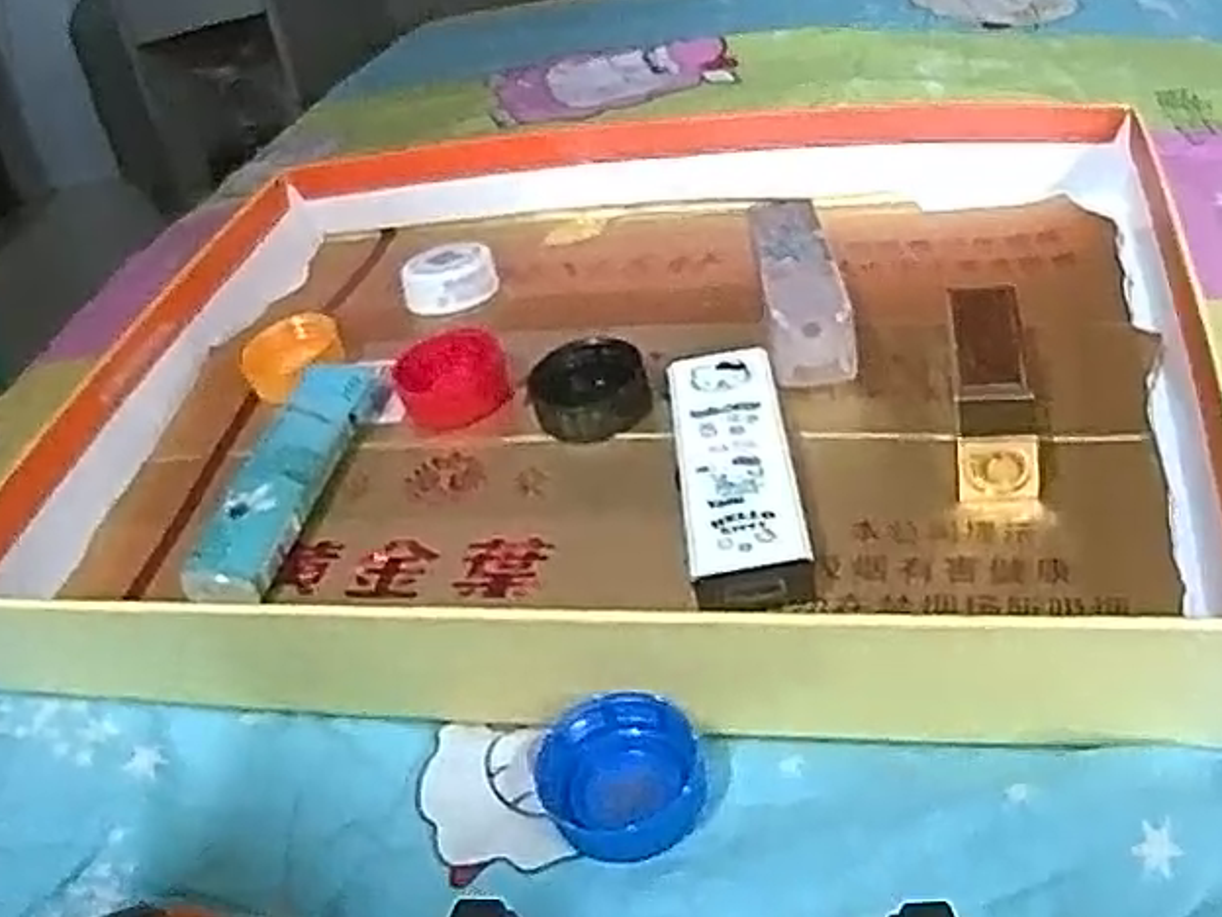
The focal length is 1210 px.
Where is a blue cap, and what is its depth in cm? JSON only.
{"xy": [619, 786], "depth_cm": 21.7}
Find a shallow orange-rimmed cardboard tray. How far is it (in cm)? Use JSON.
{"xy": [87, 635], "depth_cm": 24.4}
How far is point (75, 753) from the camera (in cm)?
25.1
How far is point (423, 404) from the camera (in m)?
0.306
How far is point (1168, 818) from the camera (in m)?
0.199
